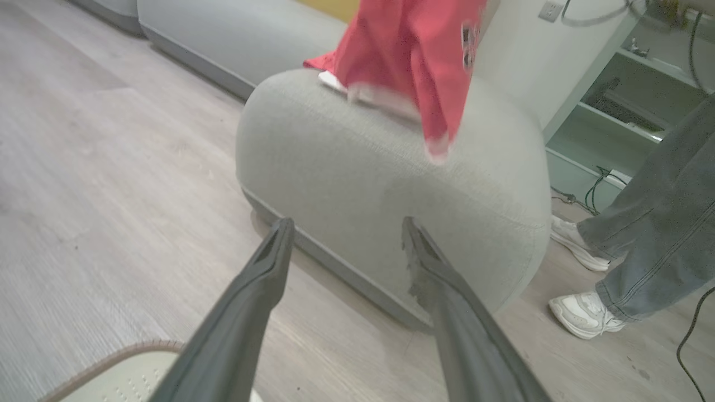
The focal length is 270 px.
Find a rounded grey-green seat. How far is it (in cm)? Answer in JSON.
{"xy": [362, 162], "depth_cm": 42.8}
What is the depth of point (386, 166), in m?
0.41
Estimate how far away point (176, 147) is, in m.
0.82
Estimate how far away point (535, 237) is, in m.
0.38
